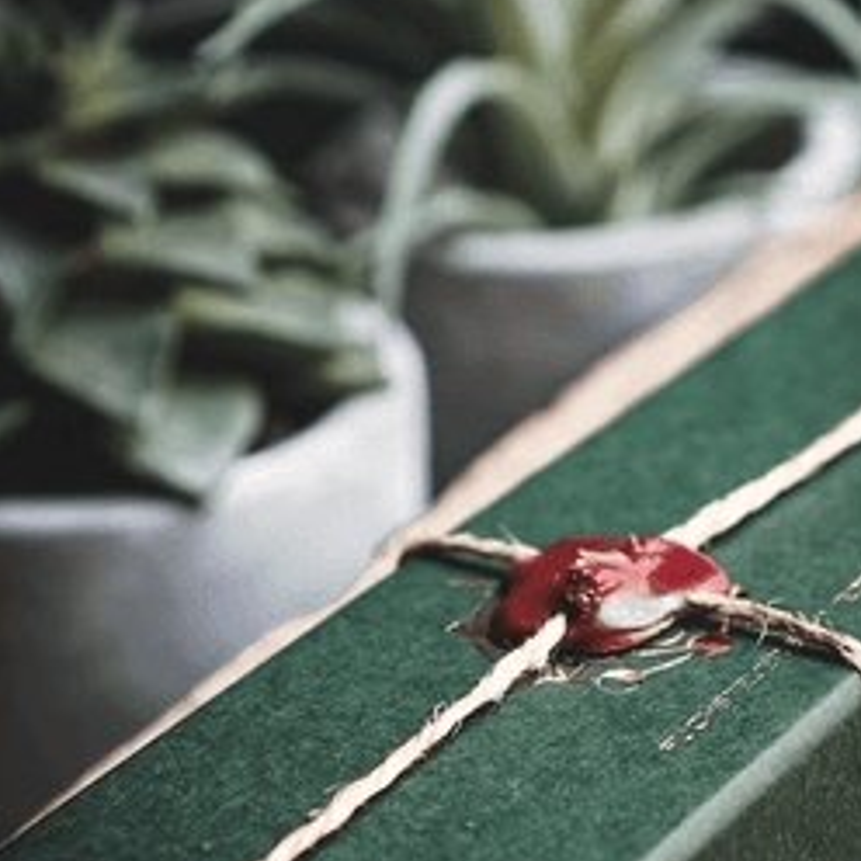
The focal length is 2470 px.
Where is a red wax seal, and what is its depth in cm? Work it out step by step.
Pixel: (605, 591)
Edges: (494, 612), (720, 571)
Apparent size = sqrt((720 - 494)**2 + (612 - 571)**2) = 230 px
Actual size ~ 2.5 cm
Distance = focal length * actual size / apparent size = 2470 * 2.5 / 230 = 26.8 cm
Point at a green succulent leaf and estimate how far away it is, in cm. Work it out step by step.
Pixel: (265, 321)
Edges: (178, 321), (348, 317)
Apparent size = sqrt((348 - 178)**2 + (321 - 317)**2) = 170 px
Actual size ~ 2.4 cm
Distance = focal length * actual size / apparent size = 2470 * 2.4 / 170 = 34.9 cm
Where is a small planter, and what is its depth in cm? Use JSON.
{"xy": [591, 289], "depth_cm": 40.0}
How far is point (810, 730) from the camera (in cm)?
25.7
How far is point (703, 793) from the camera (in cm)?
24.9
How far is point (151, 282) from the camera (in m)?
0.358
